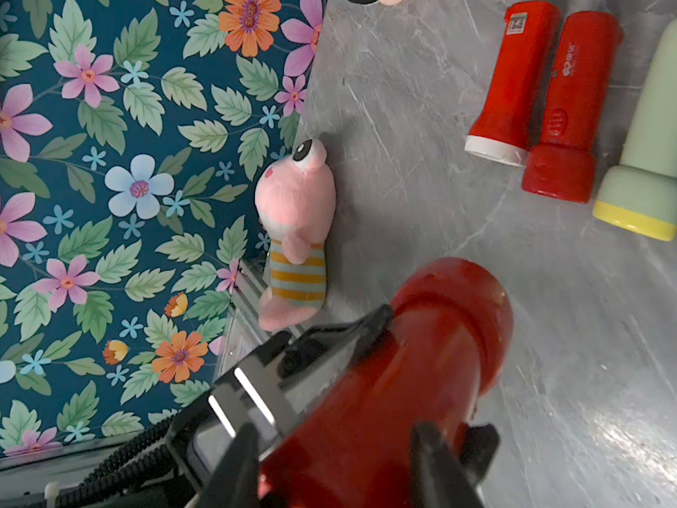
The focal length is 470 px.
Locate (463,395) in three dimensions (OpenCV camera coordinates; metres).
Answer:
(0.036, 0.037, 0.143)

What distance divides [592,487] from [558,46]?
0.923ft

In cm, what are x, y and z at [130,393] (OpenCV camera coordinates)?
(-31.8, 19.4, 73.8)

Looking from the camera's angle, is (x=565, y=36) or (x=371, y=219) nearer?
(x=565, y=36)

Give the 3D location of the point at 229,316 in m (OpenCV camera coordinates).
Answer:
(-0.177, 0.090, 0.778)

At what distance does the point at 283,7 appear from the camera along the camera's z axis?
24.20 inches

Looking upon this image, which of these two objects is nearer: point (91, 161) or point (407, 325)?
point (407, 325)

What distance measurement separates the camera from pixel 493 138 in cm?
34.5

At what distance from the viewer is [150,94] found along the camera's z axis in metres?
0.568

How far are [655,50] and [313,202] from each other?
1.090ft

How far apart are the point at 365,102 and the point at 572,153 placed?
0.264m

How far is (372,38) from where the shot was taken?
0.509m

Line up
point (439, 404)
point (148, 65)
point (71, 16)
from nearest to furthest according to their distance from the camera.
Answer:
point (439, 404)
point (71, 16)
point (148, 65)

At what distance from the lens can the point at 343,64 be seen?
54.8cm

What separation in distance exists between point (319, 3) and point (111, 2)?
0.283 meters

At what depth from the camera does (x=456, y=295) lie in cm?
17.0

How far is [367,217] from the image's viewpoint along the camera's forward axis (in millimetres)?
520

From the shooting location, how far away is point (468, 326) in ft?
0.547

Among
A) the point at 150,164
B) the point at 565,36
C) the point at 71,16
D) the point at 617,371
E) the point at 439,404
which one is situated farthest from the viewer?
the point at 150,164

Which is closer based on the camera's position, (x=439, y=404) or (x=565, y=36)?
(x=439, y=404)

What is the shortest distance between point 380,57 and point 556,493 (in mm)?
401

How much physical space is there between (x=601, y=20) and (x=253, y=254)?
576 millimetres

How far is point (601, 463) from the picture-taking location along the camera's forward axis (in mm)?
341
